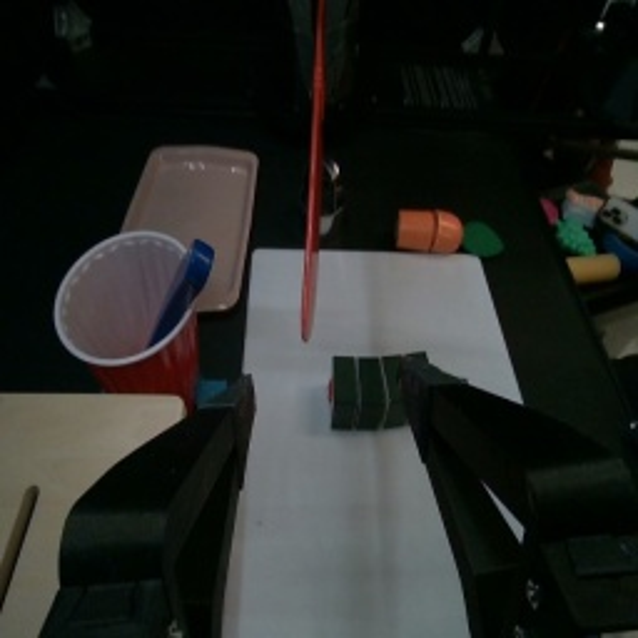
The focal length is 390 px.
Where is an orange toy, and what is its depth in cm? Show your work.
Pixel: (429, 230)
Edges: (397, 231), (462, 231)
Apparent size = 462 − 397 = 65 px
True size ≈ 7.8 cm
Distance = focal length × true size ÷ apparent size = 390 × 7.8 ÷ 65 = 46.8 cm
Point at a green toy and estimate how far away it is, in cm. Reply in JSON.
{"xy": [482, 242], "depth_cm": 48.1}
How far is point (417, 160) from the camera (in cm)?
58.3
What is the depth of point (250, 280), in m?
0.442
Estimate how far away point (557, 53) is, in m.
0.758
